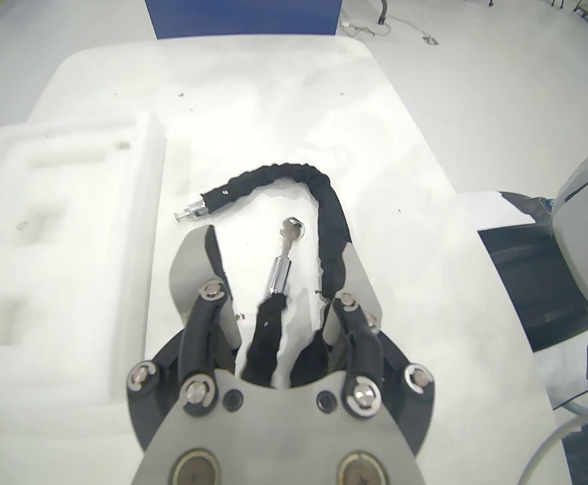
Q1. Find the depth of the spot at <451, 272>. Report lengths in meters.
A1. Depth: 0.234 meters.

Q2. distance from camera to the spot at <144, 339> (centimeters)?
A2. 19.0 centimeters or so.

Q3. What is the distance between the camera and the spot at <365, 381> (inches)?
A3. Roughly 2.4 inches from the viewpoint.

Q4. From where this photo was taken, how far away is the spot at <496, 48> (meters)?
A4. 1.881 meters from the camera.

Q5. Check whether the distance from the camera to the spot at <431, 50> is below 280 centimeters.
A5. Yes

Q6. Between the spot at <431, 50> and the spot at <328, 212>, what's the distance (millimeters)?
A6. About 2501 millimeters, straight-line.

